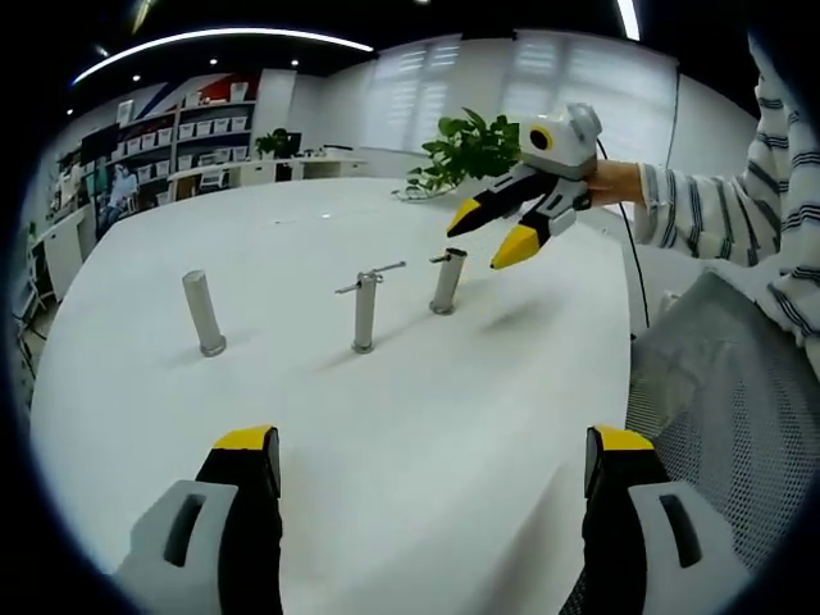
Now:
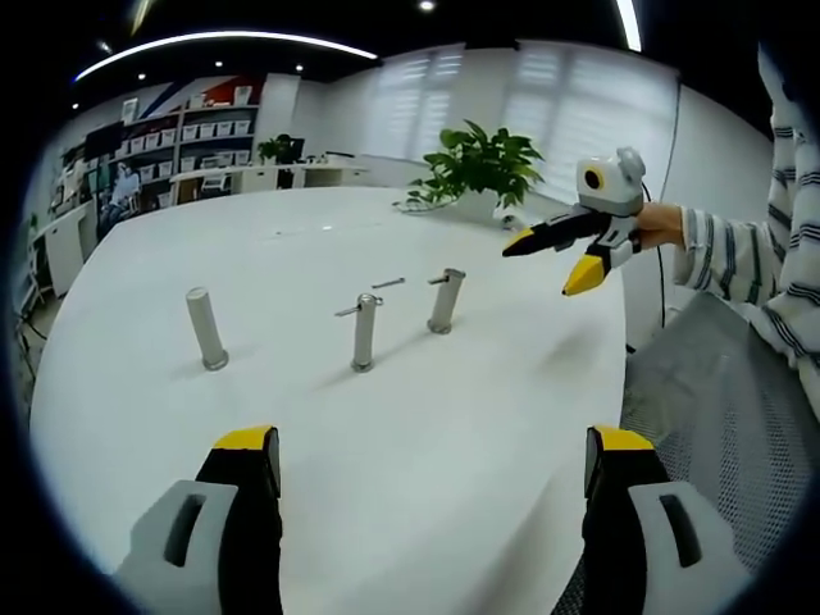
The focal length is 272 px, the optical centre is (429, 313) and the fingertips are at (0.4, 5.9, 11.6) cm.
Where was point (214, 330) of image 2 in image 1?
[211, 314]
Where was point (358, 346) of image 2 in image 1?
[358, 327]
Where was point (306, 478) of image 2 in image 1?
[306, 466]
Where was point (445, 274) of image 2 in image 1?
[446, 254]
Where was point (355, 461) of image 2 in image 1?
[357, 446]
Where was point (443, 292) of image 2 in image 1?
[445, 272]
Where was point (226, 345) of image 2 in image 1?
[223, 330]
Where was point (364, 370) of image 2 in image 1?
[365, 352]
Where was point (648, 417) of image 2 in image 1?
[655, 402]
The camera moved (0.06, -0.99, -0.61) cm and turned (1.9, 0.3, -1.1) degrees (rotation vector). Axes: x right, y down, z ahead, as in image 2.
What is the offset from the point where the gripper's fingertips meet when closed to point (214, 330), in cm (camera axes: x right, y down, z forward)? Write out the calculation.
In image 1: (211, 314)
Lens distortion: too large to triangulate
Depth by eye ≈ 15.9 cm
Right of the camera ≈ -16.4 cm
Down from the camera ≈ 1.3 cm
From the fingertips = (right, down, depth) − fingertips = (-16.4, 1.3, 15.9) − (0.4, 5.9, 11.6) = (-16.8, -4.6, 4.3) cm
Between the fingers? no
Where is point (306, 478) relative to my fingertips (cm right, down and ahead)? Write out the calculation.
In image 1: (306, 466)
Lens distortion: too large to triangulate
Depth by eye ≈ 12.4 cm
Right of the camera ≈ -7.0 cm
Down from the camera ≈ 9.5 cm
From the fingertips = (right, down, depth) − fingertips = (-7.0, 9.5, 12.4) − (0.4, 5.9, 11.6) = (-7.4, 3.6, 0.8) cm
Between the fingers? no
